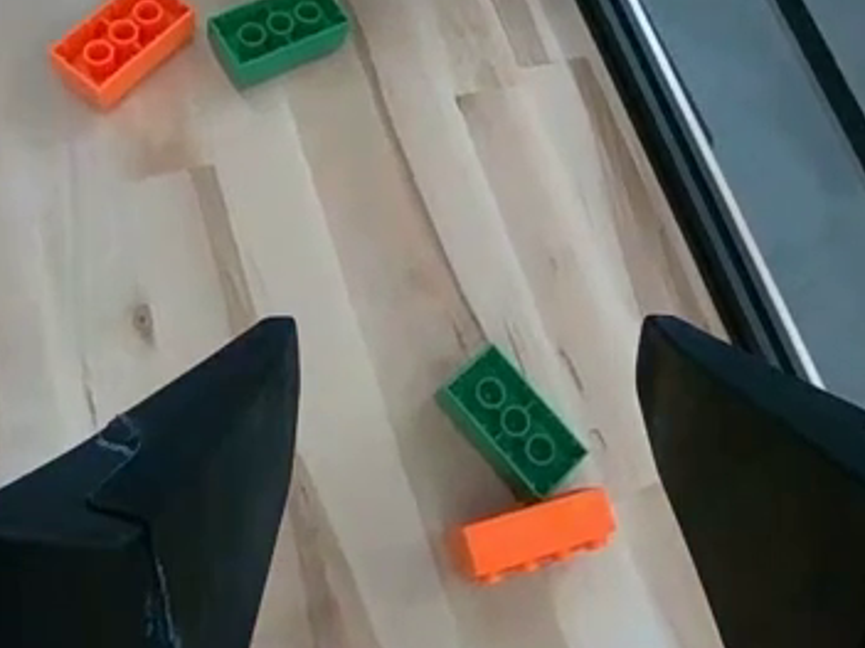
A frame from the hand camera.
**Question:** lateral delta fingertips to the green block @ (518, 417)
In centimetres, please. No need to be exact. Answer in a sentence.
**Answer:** To line the gripper up with the green block @ (518, 417), it needs to move 4 cm to the right.

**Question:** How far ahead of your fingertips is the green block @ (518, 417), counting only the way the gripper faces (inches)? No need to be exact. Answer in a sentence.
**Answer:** Counting only the direction the gripper points, the green block @ (518, 417) is ahead of the jaw tips by 8 in.

